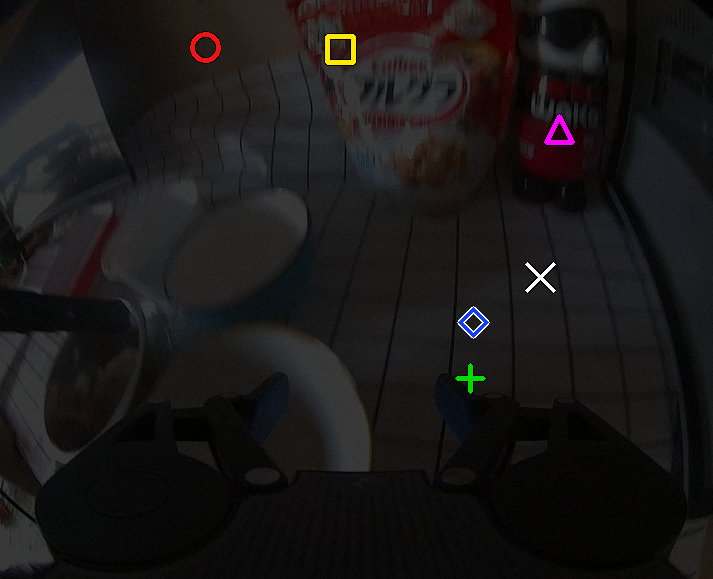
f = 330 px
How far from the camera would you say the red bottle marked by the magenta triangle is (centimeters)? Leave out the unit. 23.0
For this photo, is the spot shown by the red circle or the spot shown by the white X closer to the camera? spot shown by the white X
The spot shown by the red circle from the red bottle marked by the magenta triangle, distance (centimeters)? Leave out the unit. 46.7
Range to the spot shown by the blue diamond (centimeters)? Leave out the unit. 25.2
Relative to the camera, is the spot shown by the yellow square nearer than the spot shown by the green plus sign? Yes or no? No.
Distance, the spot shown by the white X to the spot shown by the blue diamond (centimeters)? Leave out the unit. 8.0
